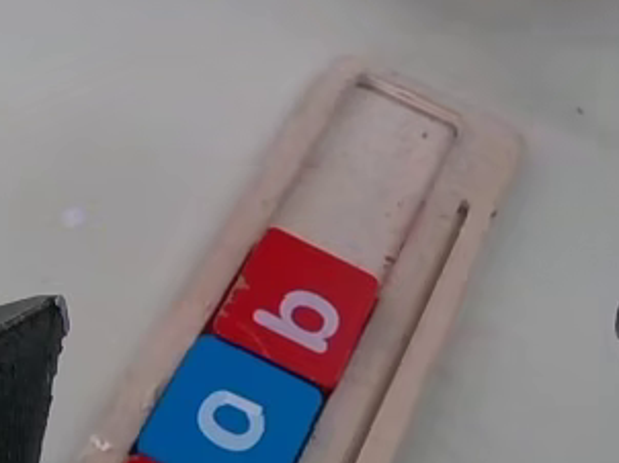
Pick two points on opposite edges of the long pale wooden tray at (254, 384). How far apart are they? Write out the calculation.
Actual size ~ 6.2 cm
Edges: (145, 337), (399, 447)
Size in pixels = sqrt((399 - 145)**2 + (447 - 337)**2) = 277 px
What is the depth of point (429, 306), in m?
0.198
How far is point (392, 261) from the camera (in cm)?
20.2
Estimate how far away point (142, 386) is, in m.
0.179
